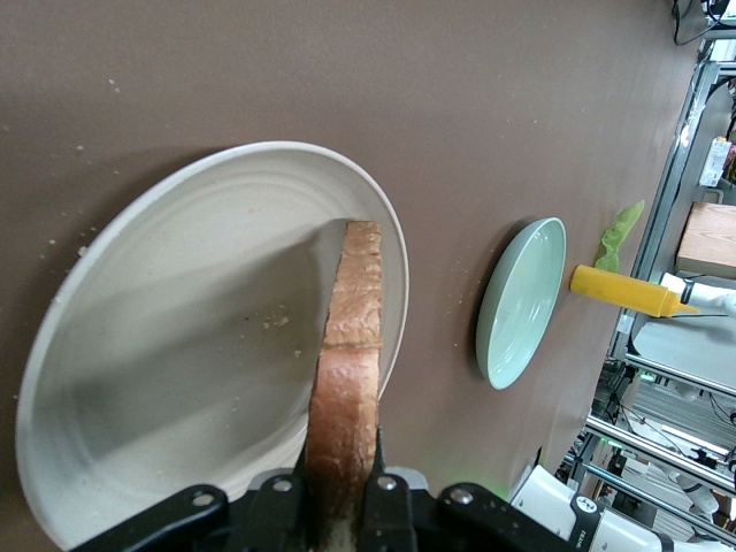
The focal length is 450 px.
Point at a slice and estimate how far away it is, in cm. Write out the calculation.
Location: (351, 335)
Opposite edges: (314, 384), (378, 389)
Size in the image = √((378 - 314)² + (389 - 384)²) = 64 px
True size ≈ 1.8 cm
Distance = focal length × true size / size in the image = 450 × 1.8 / 64 = 12.7 cm
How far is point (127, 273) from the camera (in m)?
0.157
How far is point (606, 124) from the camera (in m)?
0.643
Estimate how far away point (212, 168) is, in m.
0.161
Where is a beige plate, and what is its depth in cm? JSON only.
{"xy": [174, 344], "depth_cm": 18.4}
